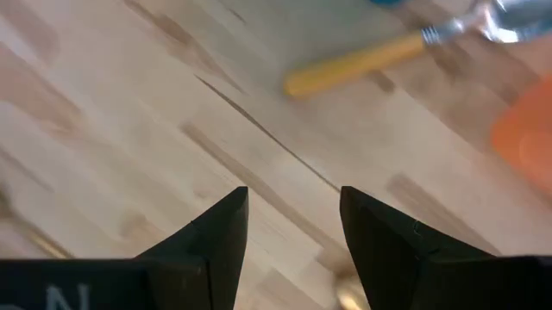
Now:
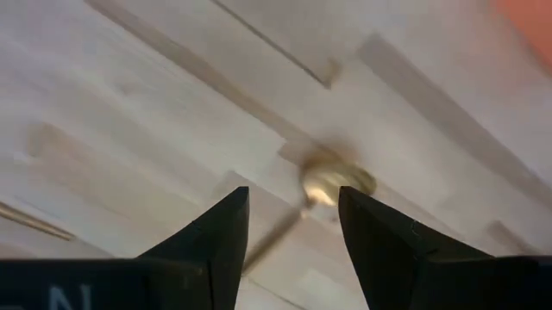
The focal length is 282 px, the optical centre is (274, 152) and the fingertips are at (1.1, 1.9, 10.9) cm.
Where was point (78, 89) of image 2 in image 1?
[167, 190]
